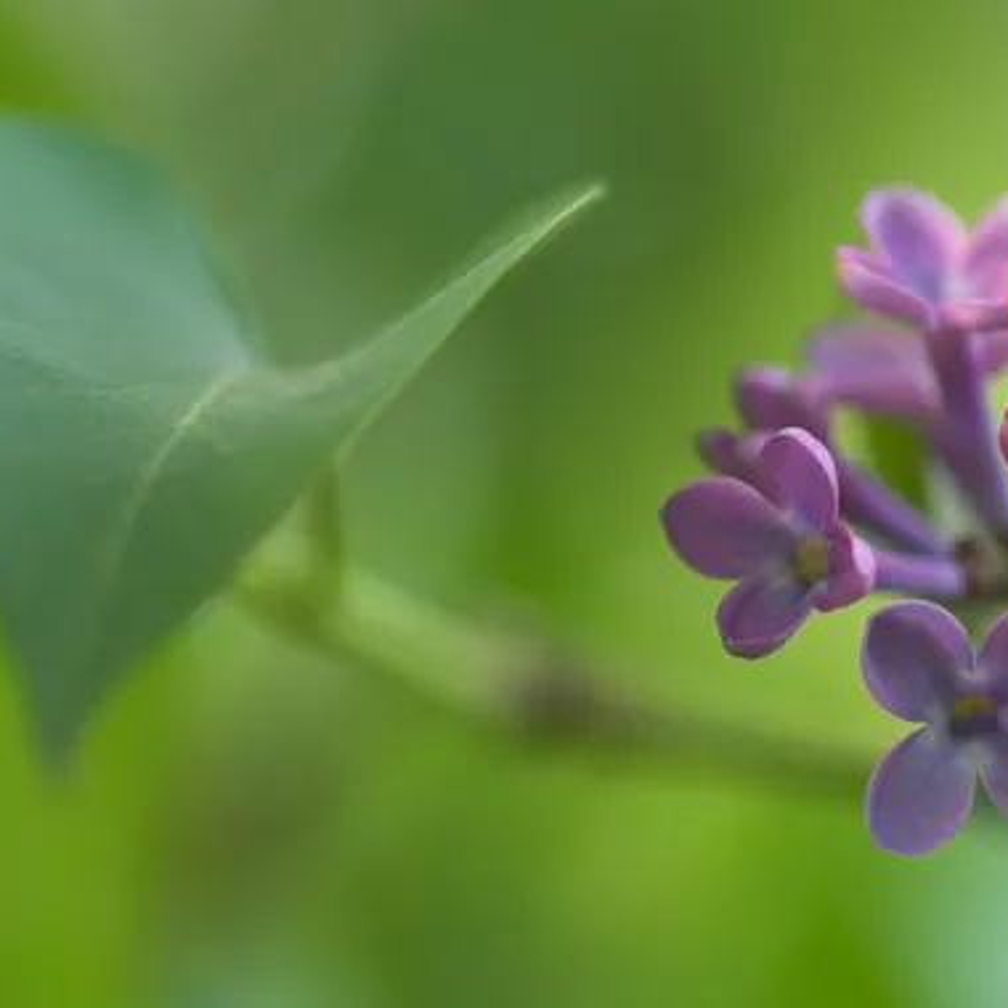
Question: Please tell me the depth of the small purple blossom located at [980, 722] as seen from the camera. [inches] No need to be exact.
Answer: Depth: 6 in.

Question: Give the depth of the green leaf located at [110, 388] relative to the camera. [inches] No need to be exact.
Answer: Maybe 6 in.

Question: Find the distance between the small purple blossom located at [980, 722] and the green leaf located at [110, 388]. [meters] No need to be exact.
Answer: 0.05 m or so.

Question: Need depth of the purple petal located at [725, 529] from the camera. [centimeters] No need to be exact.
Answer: Around 15 cm.

